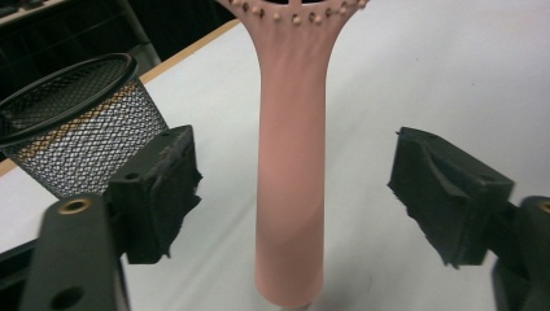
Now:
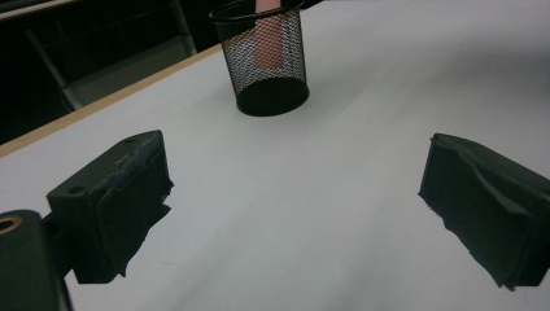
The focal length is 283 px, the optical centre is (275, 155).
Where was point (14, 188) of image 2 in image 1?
out of view
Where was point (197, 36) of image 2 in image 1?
[159, 44]
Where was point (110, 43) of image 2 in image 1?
[63, 62]
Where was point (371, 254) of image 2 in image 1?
out of view
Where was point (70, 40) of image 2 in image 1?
[15, 65]
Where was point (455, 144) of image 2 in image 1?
on the gripper
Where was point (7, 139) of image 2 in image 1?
out of view
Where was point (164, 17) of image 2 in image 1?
[119, 27]
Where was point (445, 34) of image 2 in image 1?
[398, 60]
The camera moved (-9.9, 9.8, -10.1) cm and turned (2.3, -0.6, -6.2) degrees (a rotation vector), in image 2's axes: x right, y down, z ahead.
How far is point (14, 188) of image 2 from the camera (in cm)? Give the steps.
In image 1: out of view, so can't triangulate
Depth ≈ 26.7 cm
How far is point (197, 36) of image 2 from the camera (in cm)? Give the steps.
In image 1: (159, 44)
Lens distortion: small
Corrected for the turn = (159, 44) rotated by (-2.3, 0.6, 6.2) degrees = (176, 46)
Disparity in x = 176 - 197 = -21 px
Pixels from centre = 176 - 275 = -99 px
Depth = (focal length * move right - pixels from centre * move ahead) / disparity = (283 * (-9.9) - (-99) * (-10.1)) / (-21) = (-2801.7 - 999.9) / (-21) = -3801.6 / (-21) = 181.0 cm
